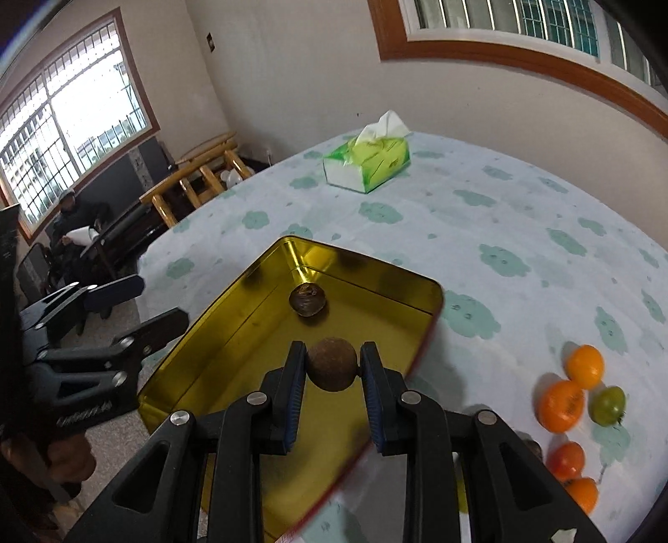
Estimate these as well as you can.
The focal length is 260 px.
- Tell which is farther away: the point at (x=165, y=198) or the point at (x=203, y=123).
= point at (x=203, y=123)
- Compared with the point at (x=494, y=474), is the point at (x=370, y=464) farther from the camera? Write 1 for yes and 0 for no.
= 1
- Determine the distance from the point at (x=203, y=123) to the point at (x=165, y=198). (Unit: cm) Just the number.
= 111.0
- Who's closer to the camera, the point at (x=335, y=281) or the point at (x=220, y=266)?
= point at (x=335, y=281)
